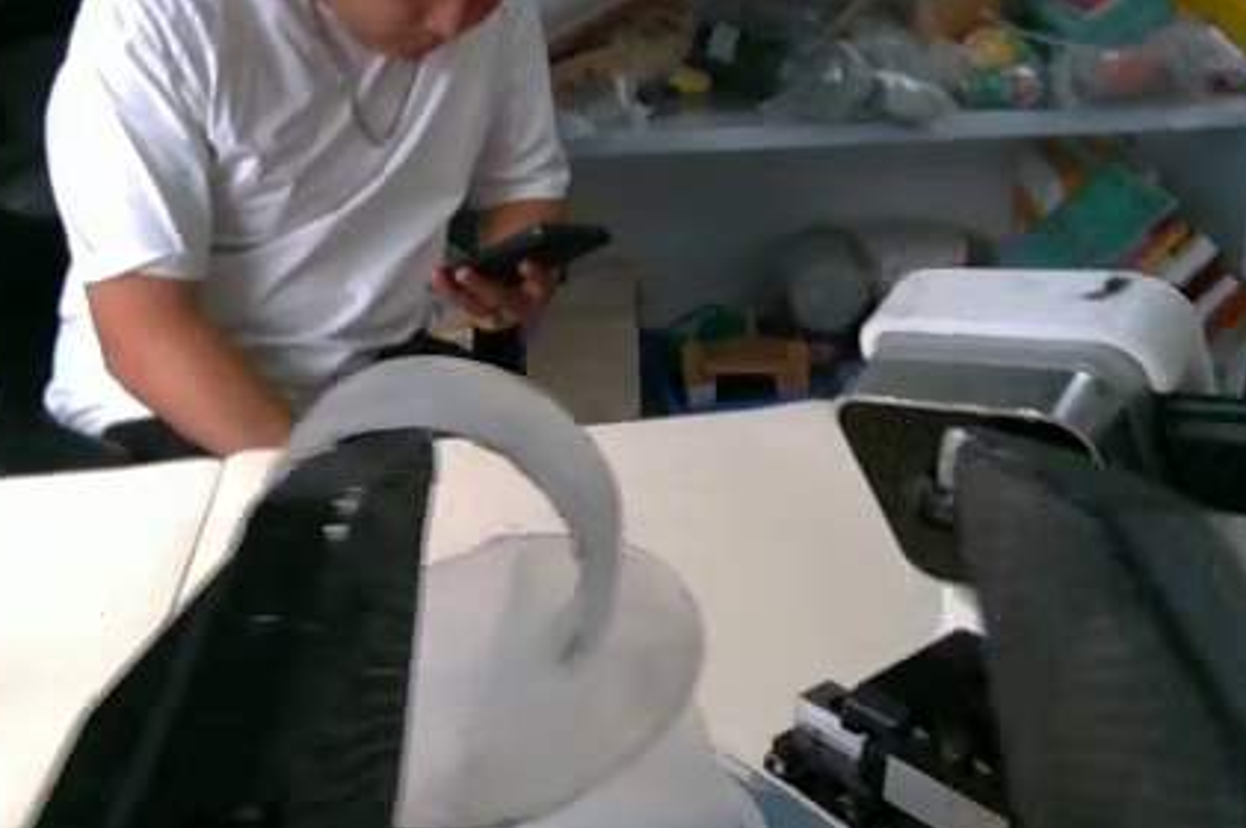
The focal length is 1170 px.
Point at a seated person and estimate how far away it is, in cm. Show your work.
Location: (324, 167)
Endpoints: (58, 81), (552, 91)
Apparent size = √((552 - 58)² + (91 - 81)²) = 494 px
Real size ≈ 47.3 cm
Distance = focal length × real size / apparent size = 1170 × 47.3 / 494 = 112.0 cm
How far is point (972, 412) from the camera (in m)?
0.15
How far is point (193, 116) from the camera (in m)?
0.94
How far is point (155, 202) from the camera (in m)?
0.94
